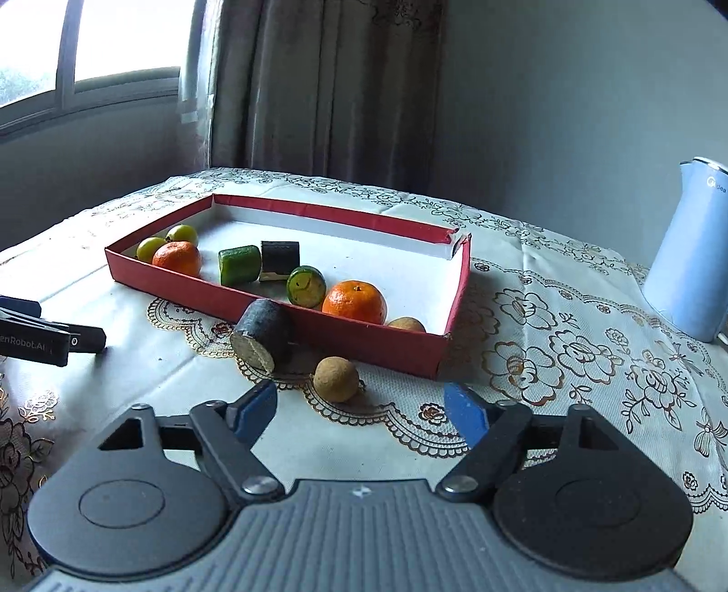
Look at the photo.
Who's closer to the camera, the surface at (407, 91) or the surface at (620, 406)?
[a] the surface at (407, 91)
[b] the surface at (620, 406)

b

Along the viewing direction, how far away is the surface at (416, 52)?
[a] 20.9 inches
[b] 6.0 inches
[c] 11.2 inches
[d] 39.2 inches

d

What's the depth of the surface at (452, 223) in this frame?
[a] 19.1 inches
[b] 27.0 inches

a

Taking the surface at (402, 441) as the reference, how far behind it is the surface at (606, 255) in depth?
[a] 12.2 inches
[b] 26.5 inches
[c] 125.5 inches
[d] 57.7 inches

a

